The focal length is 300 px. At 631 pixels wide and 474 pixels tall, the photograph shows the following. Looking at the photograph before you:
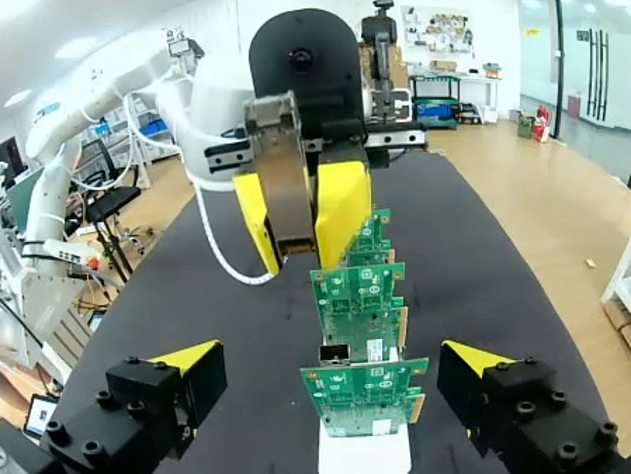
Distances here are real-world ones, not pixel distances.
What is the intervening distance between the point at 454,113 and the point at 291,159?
433.1 cm

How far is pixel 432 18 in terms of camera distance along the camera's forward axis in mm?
3135

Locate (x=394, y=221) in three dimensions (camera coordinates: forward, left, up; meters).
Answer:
(0.509, -0.138, 0.028)

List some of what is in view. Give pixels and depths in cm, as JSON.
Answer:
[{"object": "module", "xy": [280, 154], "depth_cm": 7.9}]

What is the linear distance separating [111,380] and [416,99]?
166.68 inches

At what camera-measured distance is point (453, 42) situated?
329.6 cm

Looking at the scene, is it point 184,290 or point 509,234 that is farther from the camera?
point 509,234

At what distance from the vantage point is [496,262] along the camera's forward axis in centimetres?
37.7

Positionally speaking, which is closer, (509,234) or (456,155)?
(509,234)

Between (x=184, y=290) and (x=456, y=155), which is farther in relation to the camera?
(x=456, y=155)

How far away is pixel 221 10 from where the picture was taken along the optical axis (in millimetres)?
3230

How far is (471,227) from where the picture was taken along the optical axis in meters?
0.458

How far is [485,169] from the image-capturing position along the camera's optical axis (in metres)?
2.348

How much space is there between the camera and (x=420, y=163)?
2.319 ft

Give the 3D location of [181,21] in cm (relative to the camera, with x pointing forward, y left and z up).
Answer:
(330.7, 212.6, 326.0)

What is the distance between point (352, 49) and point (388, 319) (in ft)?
0.646

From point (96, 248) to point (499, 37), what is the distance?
5865 mm

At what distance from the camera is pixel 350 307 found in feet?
0.724
